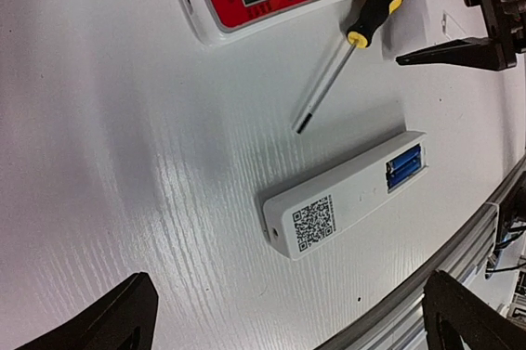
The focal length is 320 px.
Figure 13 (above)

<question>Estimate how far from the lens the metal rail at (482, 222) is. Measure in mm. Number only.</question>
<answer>391</answer>
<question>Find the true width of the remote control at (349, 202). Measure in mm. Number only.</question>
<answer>40</answer>
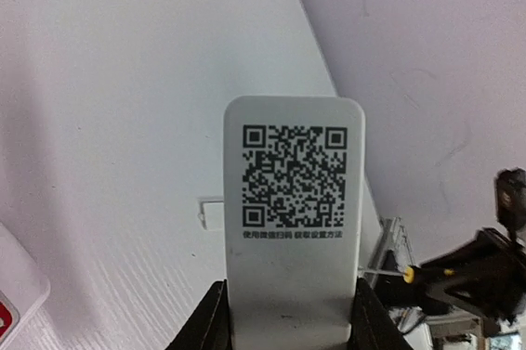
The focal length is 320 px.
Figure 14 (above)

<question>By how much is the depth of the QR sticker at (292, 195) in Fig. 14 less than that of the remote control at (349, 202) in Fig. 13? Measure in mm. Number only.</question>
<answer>109</answer>
